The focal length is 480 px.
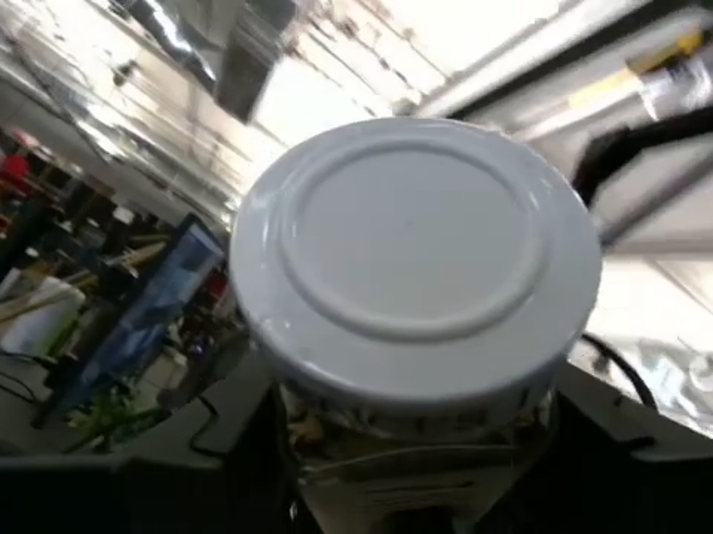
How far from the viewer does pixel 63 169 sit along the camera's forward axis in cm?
473.5

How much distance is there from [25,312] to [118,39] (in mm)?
3923

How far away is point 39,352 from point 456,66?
2.42m

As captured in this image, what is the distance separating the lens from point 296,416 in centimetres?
6.5

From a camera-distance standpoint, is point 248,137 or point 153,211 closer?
point 248,137

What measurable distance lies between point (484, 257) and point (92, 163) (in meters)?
5.61

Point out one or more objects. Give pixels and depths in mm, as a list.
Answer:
- lid (418, 260): 55 mm

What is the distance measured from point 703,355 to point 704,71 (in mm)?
2376

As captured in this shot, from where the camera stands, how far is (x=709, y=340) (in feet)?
11.34

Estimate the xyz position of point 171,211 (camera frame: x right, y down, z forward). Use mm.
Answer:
(-1961, -590, 5064)

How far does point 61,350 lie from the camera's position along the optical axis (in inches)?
46.57

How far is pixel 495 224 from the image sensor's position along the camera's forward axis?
2.28 inches

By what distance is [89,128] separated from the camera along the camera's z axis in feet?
15.79

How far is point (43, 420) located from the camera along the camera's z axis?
967 mm

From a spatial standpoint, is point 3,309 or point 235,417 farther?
point 3,309

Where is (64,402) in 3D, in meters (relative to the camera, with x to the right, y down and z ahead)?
(-0.614, 0.286, 0.991)

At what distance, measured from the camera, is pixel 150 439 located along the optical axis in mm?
62

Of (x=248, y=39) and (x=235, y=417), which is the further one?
(x=248, y=39)
